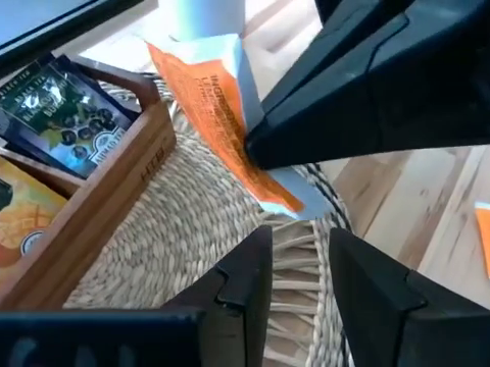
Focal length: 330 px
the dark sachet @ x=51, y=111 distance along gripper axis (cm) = 11.5
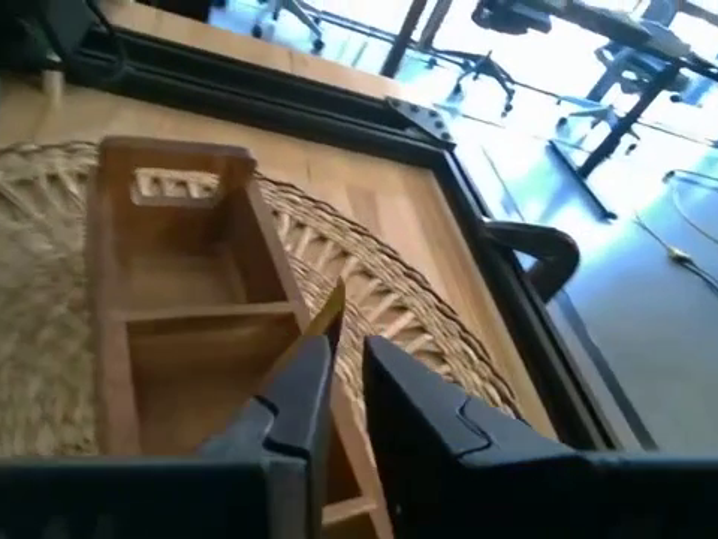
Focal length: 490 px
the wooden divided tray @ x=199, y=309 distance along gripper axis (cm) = 6.8
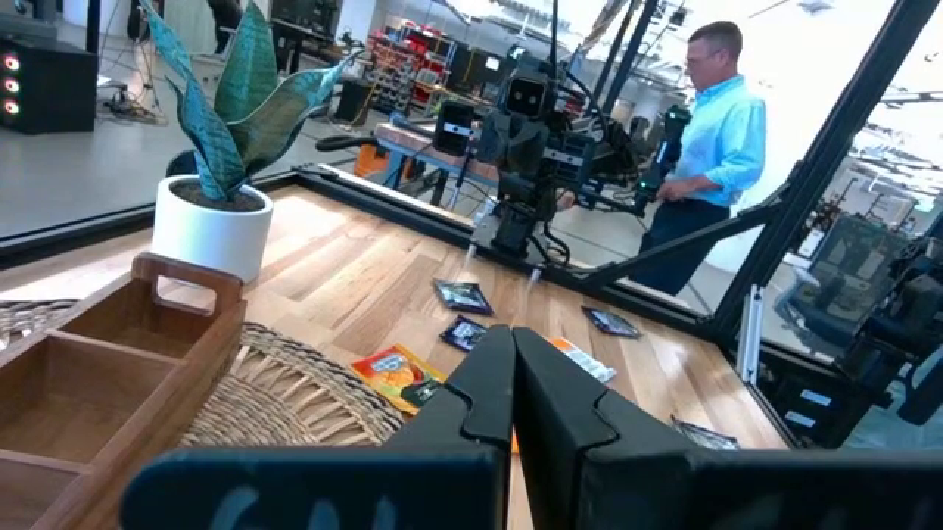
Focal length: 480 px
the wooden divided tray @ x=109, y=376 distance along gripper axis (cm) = 12.4
